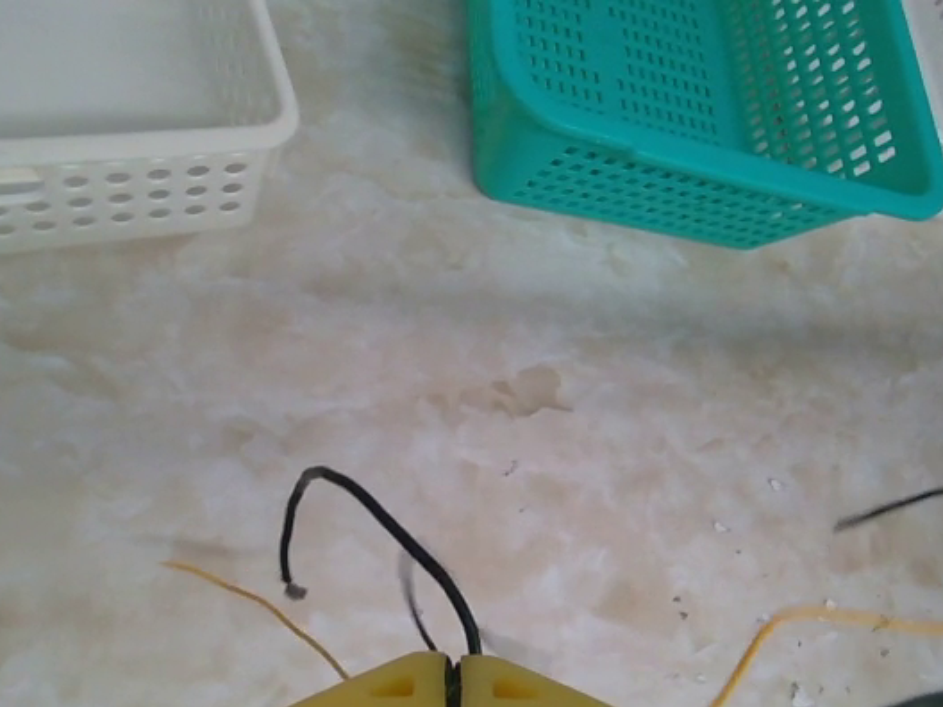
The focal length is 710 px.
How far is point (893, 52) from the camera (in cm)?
38.9
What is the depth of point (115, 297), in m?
0.304
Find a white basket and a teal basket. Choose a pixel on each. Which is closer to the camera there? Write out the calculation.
White basket: at (52, 124), depth ≈ 31.3 cm
Teal basket: at (734, 124), depth ≈ 47.1 cm
Comparison: 31.3 < 47.1
Closer: white basket
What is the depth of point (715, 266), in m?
0.436
